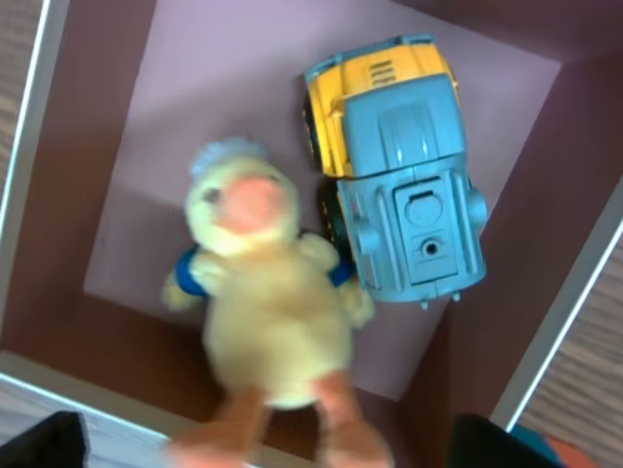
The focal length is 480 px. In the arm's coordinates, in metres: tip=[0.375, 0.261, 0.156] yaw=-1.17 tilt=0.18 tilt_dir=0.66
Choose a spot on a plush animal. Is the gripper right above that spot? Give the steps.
Plush animal: pixel (290, 302)
Where the gripper would land: (272, 284)
Gap right in the picture ≈ 0.007 m
Gap up in the picture ≈ -0.006 m
Picture right, in the arm's axes = (cos(yaw), sin(yaw)) = (cos(-1.17), sin(-1.17)) = (0.390, -0.921)
Picture up, in the arm's axes = (-sin(yaw), cos(yaw)) = (0.921, 0.390)
Move = gap right × picture right + gap up × picture up = 0.007 × (0.390, -0.921) + (-0.006) × (0.921, 0.390) = (-0.003, -0.009) m
New position = tip + move = (0.375, 0.261) + (-0.003, -0.009) = (0.372, 0.252) m
Distance to move = √((-0.003)² + (-0.009)²) = 0.009 m
Lined up (within 0.02 m)? 0.009 < 0.02, so yes
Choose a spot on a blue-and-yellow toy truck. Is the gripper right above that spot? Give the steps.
Blue-and-yellow toy truck: pixel (403, 208)
Where the gripper would land: (272, 284)
Gap right in the picture ≈ 0.047 m
Gap up in the picture ≈ 0.033 m
Picture right, in the arm's axes = (cos(yaw), sin(yaw)) = (cos(-1.17), sin(-1.17)) = (0.390, -0.921)
Picture up, in the arm's axes = (-sin(yaw), cos(yaw)) = (0.921, 0.390)
Move = gap right × picture right + gap up × picture up = 0.047 × (0.390, -0.921) + 0.033 × (0.921, 0.390) = (0.049, -0.030) m
New position = tip + move = (0.375, 0.261) + (0.049, -0.030) = (0.424, 0.231) m
Distance to move = √(0.049² + (-0.030)²) = 0.057 m
Lined up (within 0.02 m)? 0.057 ≥ 0.02, so no
